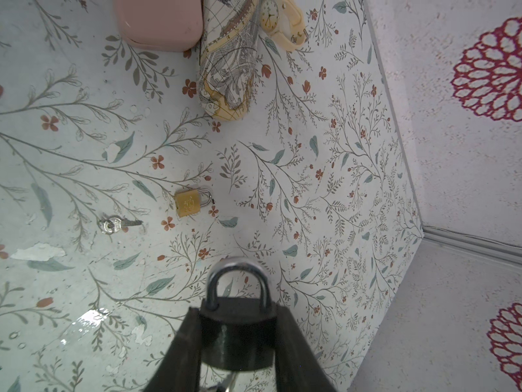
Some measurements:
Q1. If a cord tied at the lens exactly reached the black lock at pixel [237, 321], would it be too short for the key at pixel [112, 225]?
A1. yes

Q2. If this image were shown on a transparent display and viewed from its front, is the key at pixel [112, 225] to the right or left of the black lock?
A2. left

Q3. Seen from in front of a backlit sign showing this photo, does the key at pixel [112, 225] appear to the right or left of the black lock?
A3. left

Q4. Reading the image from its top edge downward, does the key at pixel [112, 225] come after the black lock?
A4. no

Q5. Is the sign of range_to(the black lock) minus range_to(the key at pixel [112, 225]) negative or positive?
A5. negative

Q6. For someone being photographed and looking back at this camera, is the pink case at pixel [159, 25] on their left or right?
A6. right

